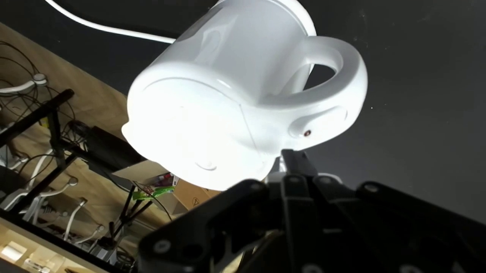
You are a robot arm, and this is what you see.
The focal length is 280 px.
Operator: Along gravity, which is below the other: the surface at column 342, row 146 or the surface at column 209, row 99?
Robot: It's the surface at column 342, row 146.
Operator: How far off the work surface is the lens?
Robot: It's 12.2 inches up.
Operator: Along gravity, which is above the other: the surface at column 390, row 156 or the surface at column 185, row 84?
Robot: It's the surface at column 185, row 84.
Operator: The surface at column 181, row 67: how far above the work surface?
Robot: It's 6.6 inches up.
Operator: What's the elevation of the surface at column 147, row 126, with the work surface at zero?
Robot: It's 7.0 inches up.
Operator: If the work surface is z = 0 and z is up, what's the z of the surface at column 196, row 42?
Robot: Its height is 5.5 inches.
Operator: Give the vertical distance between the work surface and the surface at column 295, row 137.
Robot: Its height is 6.7 inches.
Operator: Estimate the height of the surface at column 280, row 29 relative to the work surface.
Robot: Its height is 2.6 inches.
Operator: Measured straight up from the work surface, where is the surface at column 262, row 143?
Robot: It's 7.0 inches up.
